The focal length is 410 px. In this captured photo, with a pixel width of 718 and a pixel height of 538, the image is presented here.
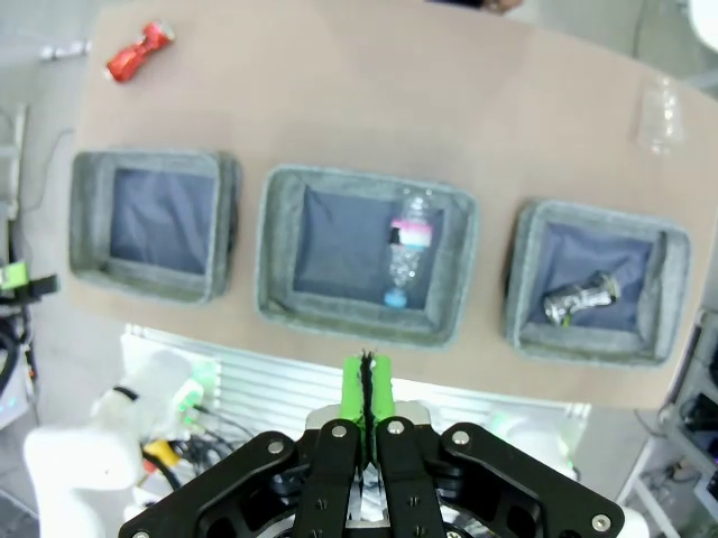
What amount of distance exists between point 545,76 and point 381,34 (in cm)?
25.6

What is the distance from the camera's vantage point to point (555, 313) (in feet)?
1.828

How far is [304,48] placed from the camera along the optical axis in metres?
0.551

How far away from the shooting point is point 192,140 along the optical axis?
0.598m

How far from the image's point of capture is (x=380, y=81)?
55.2 centimetres

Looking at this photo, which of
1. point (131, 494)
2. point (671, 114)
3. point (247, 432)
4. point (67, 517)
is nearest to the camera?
point (67, 517)

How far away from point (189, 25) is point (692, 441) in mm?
2174

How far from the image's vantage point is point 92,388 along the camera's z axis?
1820 mm

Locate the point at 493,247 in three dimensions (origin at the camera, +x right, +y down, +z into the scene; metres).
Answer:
(0.205, -0.051, 0.589)

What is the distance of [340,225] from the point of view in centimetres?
59.9

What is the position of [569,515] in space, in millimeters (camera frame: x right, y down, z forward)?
(50, 55, 76)

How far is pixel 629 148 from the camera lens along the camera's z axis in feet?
1.737

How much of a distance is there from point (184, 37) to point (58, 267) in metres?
1.688

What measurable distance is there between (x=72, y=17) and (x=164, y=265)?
6.280ft

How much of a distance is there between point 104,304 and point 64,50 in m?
1.718

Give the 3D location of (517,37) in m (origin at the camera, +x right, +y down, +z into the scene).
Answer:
(0.246, -0.371, 0.513)

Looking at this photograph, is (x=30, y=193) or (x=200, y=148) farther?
(x=30, y=193)

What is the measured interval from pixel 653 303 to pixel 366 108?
1.797ft

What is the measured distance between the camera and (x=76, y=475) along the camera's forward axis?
0.481m

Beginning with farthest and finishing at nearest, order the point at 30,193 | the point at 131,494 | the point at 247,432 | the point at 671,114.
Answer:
the point at 131,494 → the point at 30,193 → the point at 247,432 → the point at 671,114

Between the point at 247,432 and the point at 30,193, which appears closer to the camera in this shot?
the point at 247,432

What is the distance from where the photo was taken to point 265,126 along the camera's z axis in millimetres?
583

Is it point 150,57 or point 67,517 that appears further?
point 150,57
